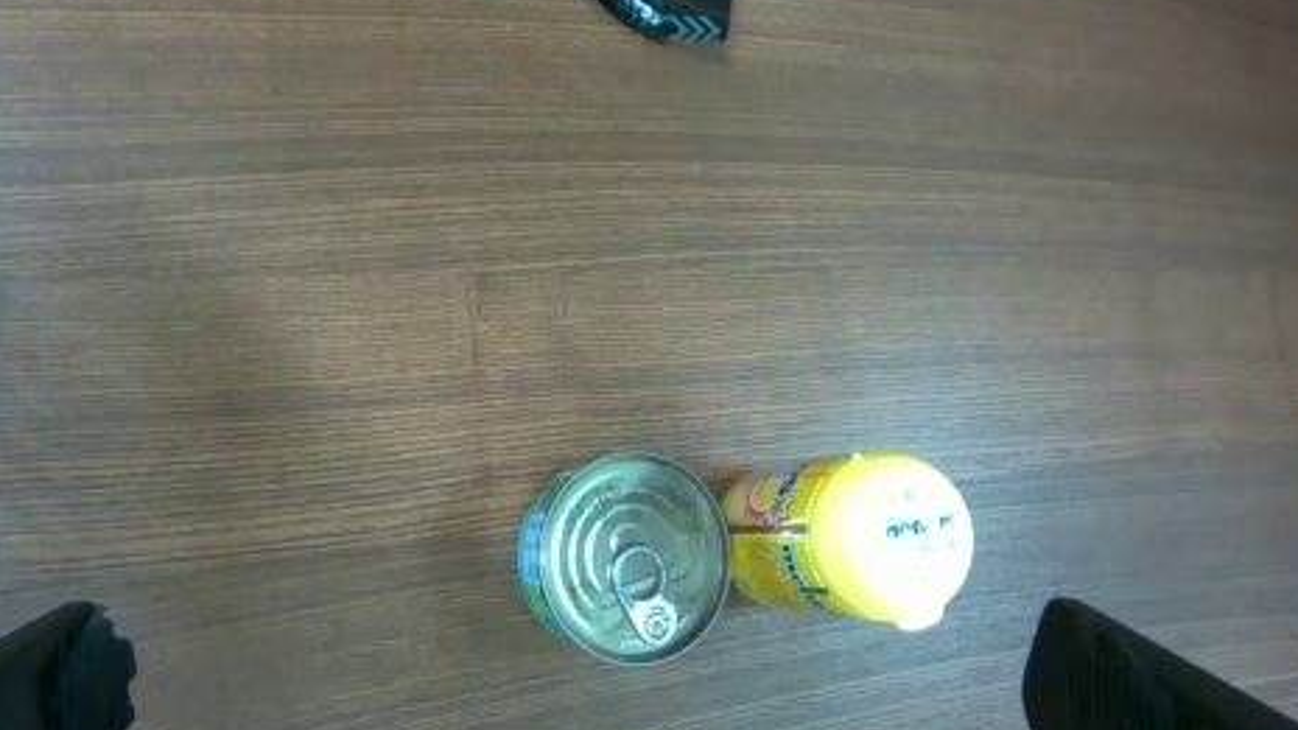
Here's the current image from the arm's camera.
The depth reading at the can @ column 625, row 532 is thirty-three centimetres.
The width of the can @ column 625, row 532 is eight centimetres.
